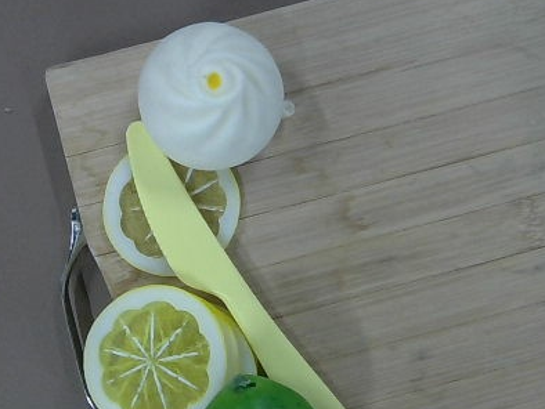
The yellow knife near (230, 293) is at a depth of 263 millimetres.
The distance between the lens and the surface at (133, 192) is 265 millimetres.
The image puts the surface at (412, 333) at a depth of 277 millimetres.
